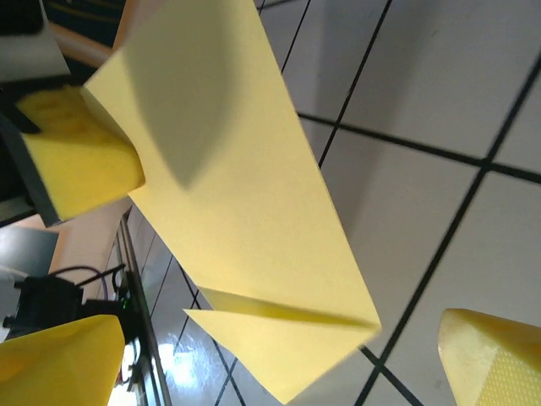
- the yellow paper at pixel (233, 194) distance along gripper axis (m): 0.025
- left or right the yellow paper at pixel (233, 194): left
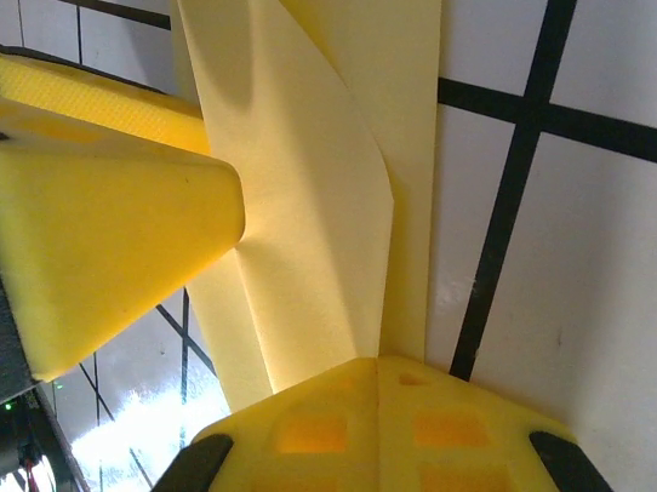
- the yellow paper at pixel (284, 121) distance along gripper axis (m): 0.025
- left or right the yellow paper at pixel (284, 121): left
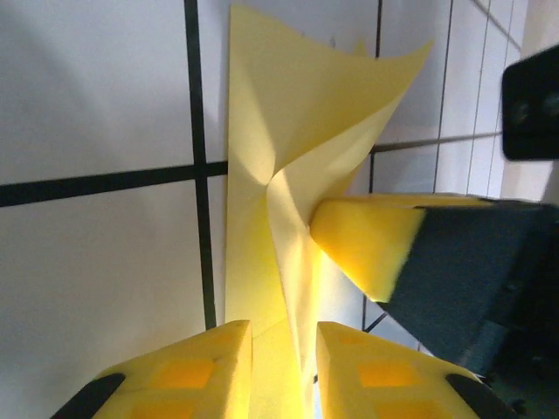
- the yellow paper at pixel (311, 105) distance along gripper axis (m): 0.059
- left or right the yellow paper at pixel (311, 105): right
